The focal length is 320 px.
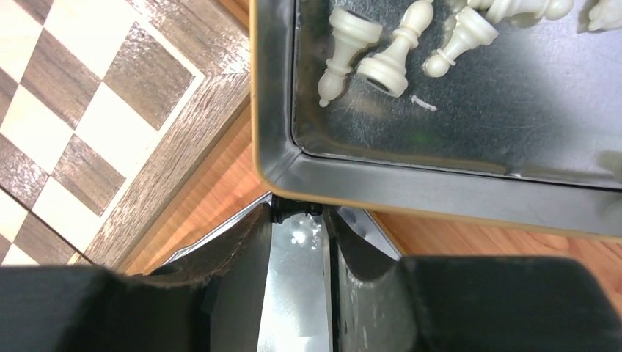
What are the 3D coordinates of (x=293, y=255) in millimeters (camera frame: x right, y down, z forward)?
(-8, 44, 172)

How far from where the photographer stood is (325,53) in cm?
13.1

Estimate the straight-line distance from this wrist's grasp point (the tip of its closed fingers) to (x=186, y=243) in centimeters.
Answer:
7.5

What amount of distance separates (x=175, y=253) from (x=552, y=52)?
8.09 inches

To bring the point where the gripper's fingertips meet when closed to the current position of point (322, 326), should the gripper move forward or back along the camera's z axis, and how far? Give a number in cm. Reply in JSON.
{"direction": "forward", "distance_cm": 3.7}

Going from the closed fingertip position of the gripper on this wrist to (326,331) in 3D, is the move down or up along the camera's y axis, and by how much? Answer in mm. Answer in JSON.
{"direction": "down", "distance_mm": 76}

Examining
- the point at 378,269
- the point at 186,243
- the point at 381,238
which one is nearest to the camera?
the point at 378,269

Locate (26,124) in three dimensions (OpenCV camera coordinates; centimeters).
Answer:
(-13.0, -2.3, 14.4)

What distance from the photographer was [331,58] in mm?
131

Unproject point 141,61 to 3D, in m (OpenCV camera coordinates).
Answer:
(-0.066, -0.045, 0.123)

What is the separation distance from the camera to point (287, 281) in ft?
0.587

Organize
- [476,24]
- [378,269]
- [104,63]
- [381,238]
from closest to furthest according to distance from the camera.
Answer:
[378,269]
[476,24]
[104,63]
[381,238]

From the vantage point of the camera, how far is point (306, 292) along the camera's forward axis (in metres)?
0.180

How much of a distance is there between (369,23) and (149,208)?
12.3 cm

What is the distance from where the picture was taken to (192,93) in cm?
12.3

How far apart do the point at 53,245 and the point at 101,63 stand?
0.105m

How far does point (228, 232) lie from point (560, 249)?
0.476ft

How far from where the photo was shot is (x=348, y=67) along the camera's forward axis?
0.413ft

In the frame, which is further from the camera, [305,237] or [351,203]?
[305,237]

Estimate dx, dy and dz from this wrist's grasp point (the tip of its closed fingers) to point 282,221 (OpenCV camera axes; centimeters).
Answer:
(-0.7, 0.6, 1.3)

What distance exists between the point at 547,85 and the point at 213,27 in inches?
5.04

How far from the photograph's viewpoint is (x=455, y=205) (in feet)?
0.359

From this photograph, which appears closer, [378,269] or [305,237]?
[378,269]

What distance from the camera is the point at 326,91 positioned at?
0.426ft

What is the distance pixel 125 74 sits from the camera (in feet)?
0.415

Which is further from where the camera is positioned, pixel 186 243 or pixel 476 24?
pixel 186 243

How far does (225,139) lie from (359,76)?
6.3 cm
